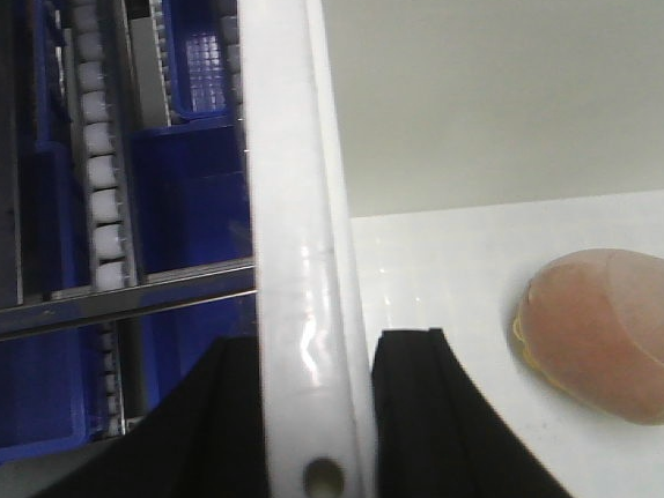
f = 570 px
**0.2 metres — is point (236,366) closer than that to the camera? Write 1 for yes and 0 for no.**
1

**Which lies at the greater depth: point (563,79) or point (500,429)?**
point (563,79)

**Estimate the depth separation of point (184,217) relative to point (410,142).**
0.727 metres

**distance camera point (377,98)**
0.248 metres

